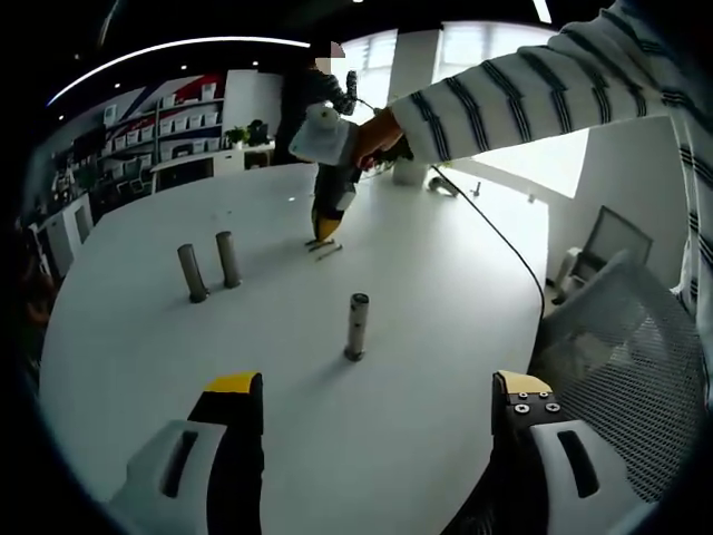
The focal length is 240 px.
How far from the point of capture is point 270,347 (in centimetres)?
19.0

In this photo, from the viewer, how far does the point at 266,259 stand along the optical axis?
0.308m

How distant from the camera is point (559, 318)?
0.234 meters

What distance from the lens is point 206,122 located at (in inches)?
120.86

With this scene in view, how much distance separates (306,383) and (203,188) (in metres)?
0.791

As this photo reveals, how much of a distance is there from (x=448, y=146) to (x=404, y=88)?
9.590 feet

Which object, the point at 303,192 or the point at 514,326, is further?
the point at 303,192

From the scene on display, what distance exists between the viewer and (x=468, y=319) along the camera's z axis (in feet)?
0.834

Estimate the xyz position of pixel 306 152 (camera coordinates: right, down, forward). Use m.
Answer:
(-0.077, -0.141, 0.242)

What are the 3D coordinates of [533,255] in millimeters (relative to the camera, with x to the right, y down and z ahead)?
(366, -40, 454)

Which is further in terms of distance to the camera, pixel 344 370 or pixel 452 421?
pixel 344 370

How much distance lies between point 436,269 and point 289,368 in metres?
0.247

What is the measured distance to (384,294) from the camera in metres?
0.275

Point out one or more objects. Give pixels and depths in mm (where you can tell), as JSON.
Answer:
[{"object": "lone metal pin", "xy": [357, 326], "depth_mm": 173}, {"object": "mesh chair", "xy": [624, 336]}, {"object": "cable", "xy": [504, 239]}]

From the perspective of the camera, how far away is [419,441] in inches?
5.34

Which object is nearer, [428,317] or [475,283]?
[428,317]

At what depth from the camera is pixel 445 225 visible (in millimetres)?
513

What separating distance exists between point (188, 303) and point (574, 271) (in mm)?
1589
